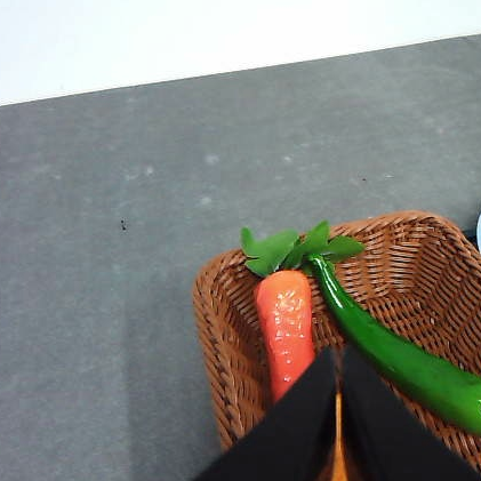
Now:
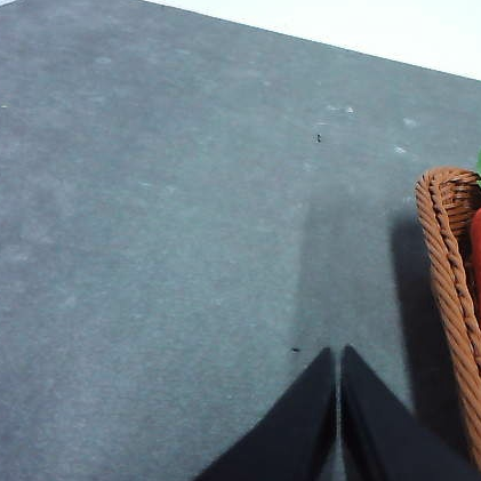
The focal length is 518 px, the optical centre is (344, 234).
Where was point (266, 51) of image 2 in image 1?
[50, 131]
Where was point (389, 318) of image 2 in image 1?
hidden
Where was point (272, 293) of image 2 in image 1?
[105, 438]
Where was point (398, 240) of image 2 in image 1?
hidden
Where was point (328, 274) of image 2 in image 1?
[154, 390]
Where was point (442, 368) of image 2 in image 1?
hidden
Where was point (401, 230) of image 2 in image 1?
hidden
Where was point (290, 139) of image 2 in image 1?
[94, 242]
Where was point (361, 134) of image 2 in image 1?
[165, 198]
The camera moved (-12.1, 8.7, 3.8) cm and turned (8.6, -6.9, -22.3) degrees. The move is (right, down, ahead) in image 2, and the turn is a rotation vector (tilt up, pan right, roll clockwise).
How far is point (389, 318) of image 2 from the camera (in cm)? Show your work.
Match in image 1: hidden, so can't triangulate
Estimated depth ~ 30.7 cm
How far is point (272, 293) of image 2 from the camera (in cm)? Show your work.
Match in image 1: (105, 438)
Lens distortion: small
With the camera's turn undone = (105, 438) rotated by (-8.6, 6.9, 22.3) degrees = (92, 420)
Disparity in x = 92 - 272 = -180 px
Pixels from centre = 92 - 344 = -252 px
Depth = (focal length * move right - pixels from centre * move ahead) / disparity = (518 * (-12.1) - (-252) * 3.8) / (-180) = (-6267.8 - (-957.6)) / (-180) = -5310.2 / (-180) = 29.5 cm
